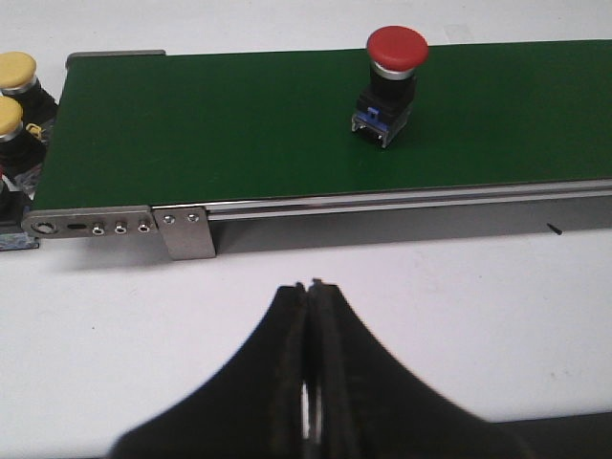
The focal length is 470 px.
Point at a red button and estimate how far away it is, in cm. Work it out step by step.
Position in the image: (396, 47)
Edges: (367, 48), (427, 48)
Size in the image = 427 − 367 = 60 px
Actual size ≈ 3.7 cm
Depth = focal length × actual size / size in the image = 470 × 3.7 / 60 = 29.0 cm
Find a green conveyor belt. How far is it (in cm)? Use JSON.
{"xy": [156, 129], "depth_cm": 34.3}
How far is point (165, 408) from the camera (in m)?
0.31
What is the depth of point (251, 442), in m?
0.06
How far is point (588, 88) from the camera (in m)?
0.38
